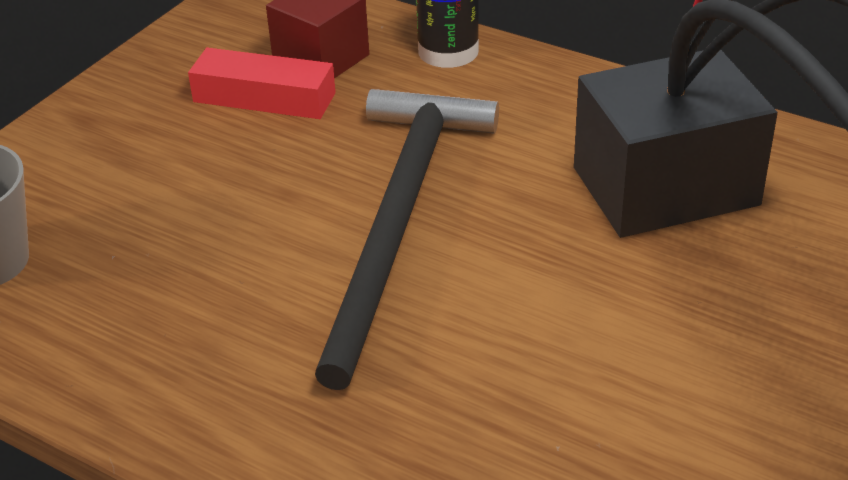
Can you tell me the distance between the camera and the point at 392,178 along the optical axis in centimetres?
102.3

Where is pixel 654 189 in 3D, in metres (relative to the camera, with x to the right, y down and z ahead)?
(0.172, -0.038, 0.969)

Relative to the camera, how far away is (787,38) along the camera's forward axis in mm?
739

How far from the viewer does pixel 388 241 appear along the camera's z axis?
963mm

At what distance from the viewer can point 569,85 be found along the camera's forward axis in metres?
1.153

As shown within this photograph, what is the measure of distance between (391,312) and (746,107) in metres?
0.302

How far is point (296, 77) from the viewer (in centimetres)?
111.9

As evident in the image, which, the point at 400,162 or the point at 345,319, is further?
the point at 400,162

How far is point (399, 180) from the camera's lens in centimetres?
101.5

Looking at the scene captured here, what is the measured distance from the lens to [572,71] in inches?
46.04

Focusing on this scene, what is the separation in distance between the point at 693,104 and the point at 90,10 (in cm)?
187.4

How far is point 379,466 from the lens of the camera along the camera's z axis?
832 millimetres

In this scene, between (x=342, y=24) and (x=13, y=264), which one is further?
(x=342, y=24)

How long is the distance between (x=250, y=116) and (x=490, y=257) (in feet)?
0.914

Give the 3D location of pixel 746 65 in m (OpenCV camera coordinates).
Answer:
(0.586, -0.317, 2.365)

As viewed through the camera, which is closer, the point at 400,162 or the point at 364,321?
the point at 364,321

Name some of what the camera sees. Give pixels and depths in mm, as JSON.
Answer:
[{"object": "hammer", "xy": [393, 214], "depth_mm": 984}]

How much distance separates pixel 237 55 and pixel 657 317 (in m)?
0.454
